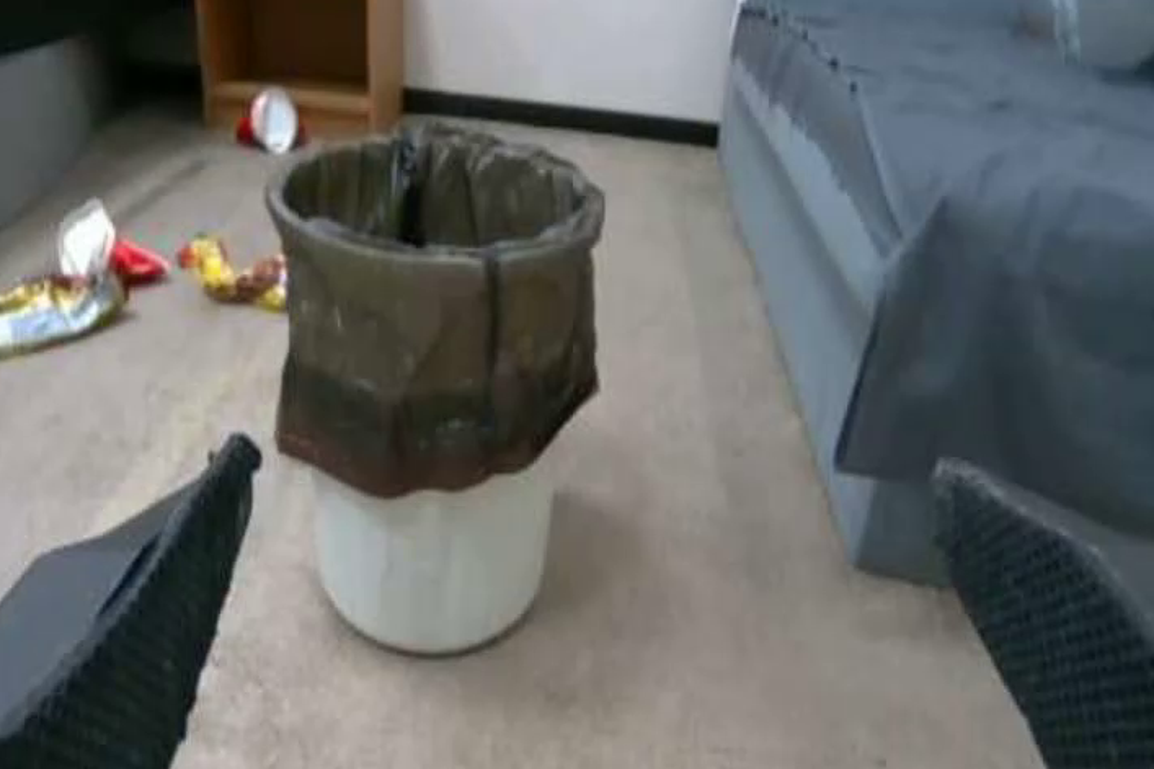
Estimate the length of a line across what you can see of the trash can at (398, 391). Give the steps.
Actual span ~ 23.1 cm
Opposite edges: (281, 396), (595, 383)
Span in pixels = sqrt((595 - 281)**2 + (396 - 383)**2) = 314 px
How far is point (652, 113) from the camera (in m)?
1.884
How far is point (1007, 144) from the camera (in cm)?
66.5
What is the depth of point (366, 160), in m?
0.651
